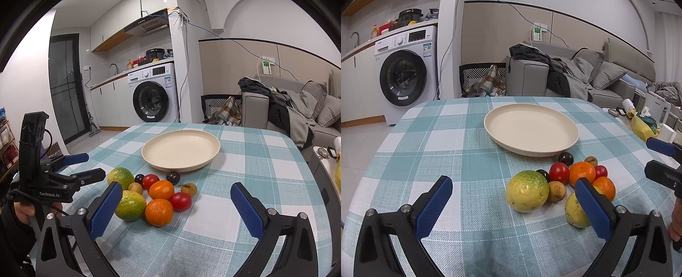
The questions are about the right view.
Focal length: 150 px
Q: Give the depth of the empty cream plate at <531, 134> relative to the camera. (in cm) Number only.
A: 30.3
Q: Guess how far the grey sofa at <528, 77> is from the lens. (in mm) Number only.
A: 931
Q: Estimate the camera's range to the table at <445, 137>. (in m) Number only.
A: 0.278
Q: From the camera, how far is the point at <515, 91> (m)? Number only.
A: 1.144
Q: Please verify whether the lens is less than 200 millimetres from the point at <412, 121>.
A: Nope.
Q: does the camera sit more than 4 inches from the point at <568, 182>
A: Yep.
